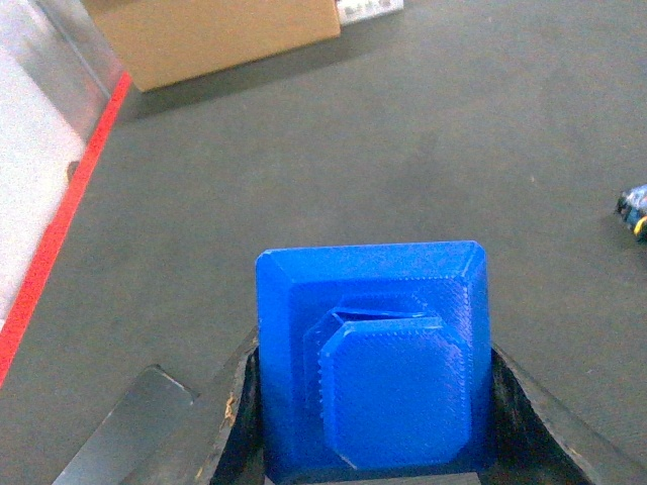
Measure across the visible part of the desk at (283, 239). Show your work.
Physical size ≈ 73.9 cm
Opposite edges: (63, 247), (625, 229)
Size in the image = √((625 - 63)² + (247 - 229)²) = 562 px
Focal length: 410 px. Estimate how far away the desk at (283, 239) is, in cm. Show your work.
Depth = focal length · physical size / size in the image = 410 · 73.9 / 562 = 53.9 cm
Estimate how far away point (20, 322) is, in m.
0.55
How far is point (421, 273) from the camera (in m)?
0.08
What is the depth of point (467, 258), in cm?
8.0
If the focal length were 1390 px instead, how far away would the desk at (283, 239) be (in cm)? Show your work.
Depth = focal length · physical size / size in the image = 1390 · 73.9 / 562 = 182.8 cm
